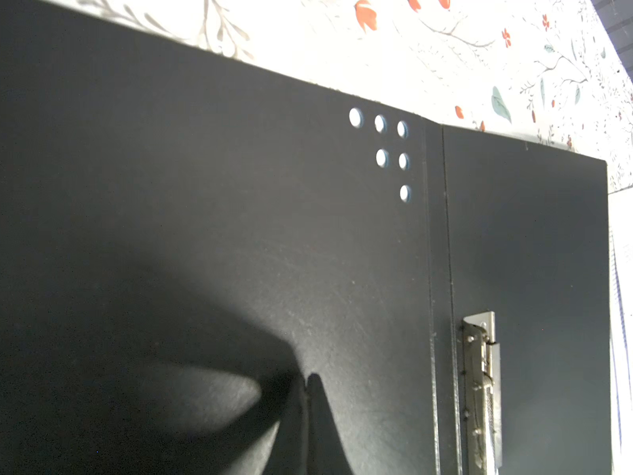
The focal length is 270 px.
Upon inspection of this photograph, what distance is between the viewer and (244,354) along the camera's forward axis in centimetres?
8.6

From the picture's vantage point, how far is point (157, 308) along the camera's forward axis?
0.240 feet

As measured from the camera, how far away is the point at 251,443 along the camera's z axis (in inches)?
3.44

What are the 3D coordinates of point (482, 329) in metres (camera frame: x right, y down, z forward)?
(0.091, 0.048, 0.151)

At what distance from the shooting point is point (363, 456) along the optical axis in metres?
0.113

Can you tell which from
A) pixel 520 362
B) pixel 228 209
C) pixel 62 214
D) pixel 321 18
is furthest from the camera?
pixel 520 362

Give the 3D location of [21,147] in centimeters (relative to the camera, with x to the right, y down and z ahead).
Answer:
(-7.1, -2.0, 6.0)

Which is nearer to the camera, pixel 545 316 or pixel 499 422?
pixel 499 422

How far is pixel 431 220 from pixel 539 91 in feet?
0.653

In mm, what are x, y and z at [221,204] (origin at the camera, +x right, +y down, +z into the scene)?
(-31, -10, 84)

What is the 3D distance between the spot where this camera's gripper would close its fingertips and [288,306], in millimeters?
28

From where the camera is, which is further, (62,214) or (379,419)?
(379,419)

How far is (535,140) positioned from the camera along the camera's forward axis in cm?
22.8

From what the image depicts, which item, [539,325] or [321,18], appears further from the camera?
[539,325]

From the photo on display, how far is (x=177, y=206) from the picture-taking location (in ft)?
0.254

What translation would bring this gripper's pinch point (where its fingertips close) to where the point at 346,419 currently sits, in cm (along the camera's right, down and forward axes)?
(1.7, 1.8, 1.5)

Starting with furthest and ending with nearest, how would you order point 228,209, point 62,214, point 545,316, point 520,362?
1. point 545,316
2. point 520,362
3. point 228,209
4. point 62,214

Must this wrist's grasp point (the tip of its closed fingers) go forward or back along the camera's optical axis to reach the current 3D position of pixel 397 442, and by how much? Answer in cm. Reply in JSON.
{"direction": "forward", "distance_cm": 3.0}

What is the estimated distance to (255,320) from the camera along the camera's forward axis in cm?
8.9

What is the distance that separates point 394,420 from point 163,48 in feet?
0.526

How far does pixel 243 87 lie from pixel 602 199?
1.142 ft

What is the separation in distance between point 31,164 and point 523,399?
26.6cm

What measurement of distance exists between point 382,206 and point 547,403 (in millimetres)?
202

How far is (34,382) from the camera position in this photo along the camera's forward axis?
0.059 m

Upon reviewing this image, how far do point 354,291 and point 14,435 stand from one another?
10.2cm

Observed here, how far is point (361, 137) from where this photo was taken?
118mm

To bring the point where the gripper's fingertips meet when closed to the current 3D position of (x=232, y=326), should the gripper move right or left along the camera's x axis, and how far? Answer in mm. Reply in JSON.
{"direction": "left", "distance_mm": 22}
